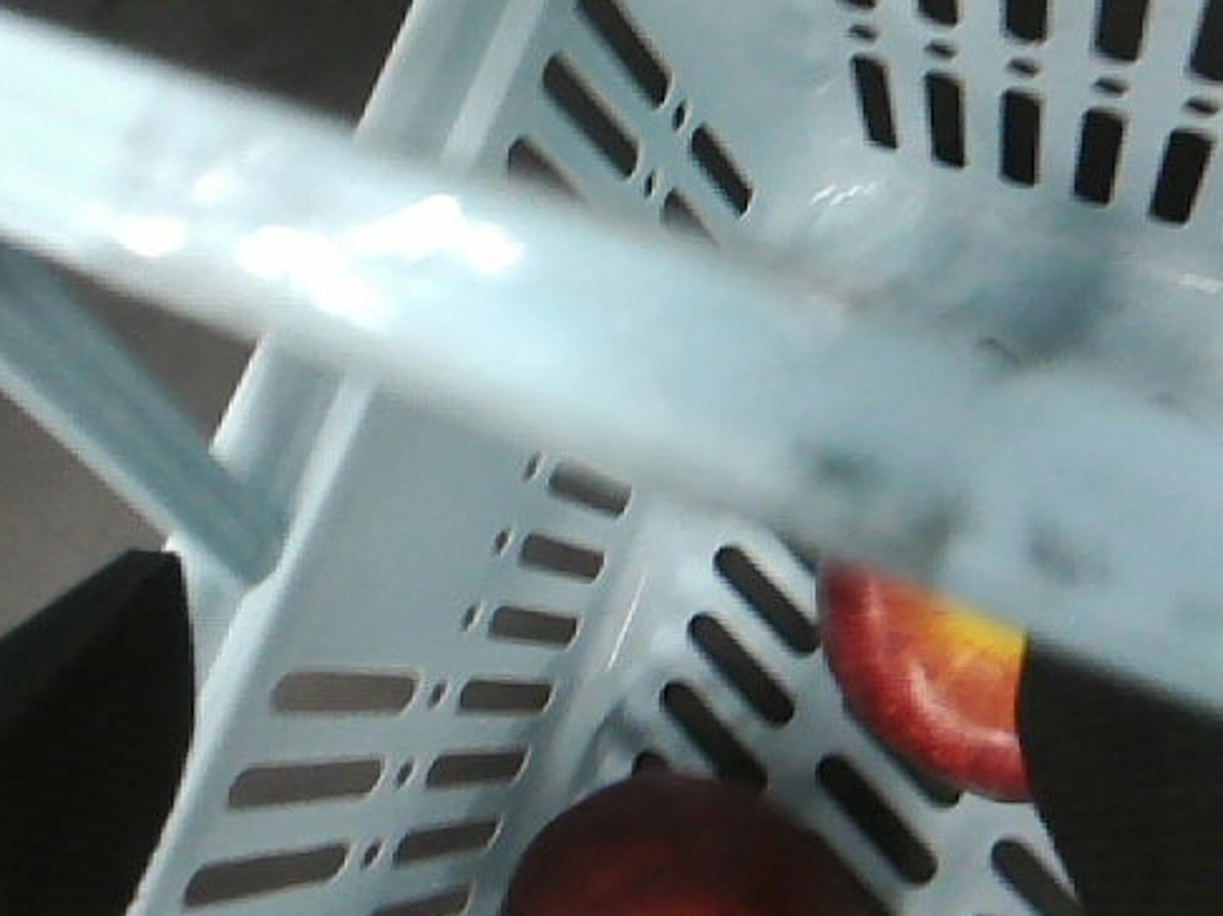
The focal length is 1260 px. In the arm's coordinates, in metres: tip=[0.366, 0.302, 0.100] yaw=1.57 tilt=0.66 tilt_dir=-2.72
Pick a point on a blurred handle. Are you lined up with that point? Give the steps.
Blurred handle: at (564, 398)
Where the gripper would land if lowered straight down: (819, 638)
Error right in the image ≈ 0.010 m, after correcting for the viewing angle (in raw pixels, the point is left of the landing spot)
Error up in the image ≈ 0.016 m
Image right, in the arm's axes = (cos(yaw), sin(yaw)) = (cos(1.57), sin(1.57)) = (0.001, 1.000)
Image up, in the arm's axes = (-sin(yaw), cos(yaw)) = (-1.000, 0.001)
Move = error right × image right + error up × image up = 0.010 × (0.001, 1.000) + 0.016 × (-1.000, 0.001) = (-0.016, 0.010) m
Target = tip + move = (0.366, 0.302) + (-0.016, 0.010) = (0.350, 0.312) m
Length of the move = √((-0.016)² + 0.010²) = 0.019 m
Lined up (within 0.02 m)? 0.019 < 0.02, so yes
